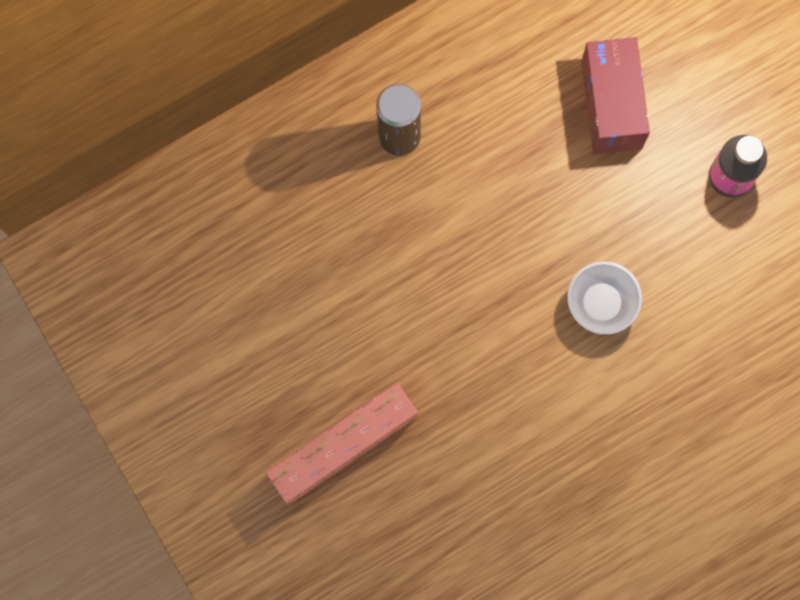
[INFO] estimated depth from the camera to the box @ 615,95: 2.00 m
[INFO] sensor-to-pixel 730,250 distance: 2.03 m
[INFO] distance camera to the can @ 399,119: 1.93 m
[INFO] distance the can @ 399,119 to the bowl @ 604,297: 0.34 m
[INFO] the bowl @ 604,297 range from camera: 2.02 m
